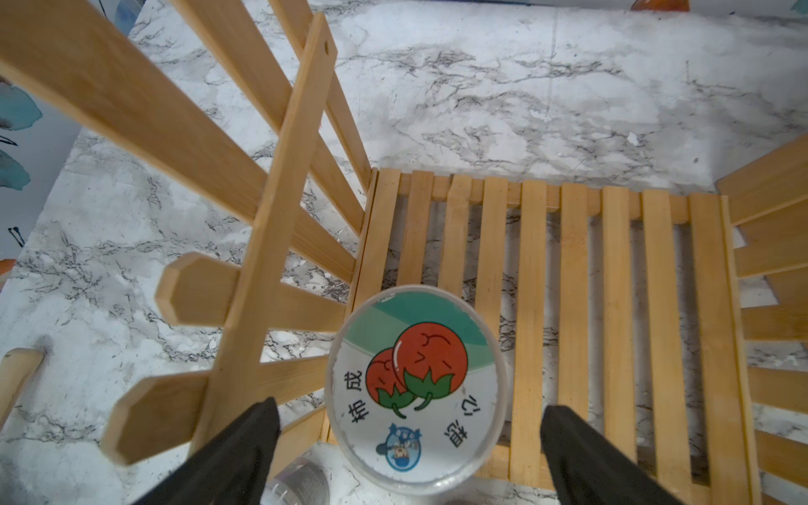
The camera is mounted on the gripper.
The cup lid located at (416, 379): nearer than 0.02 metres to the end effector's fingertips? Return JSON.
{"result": false}
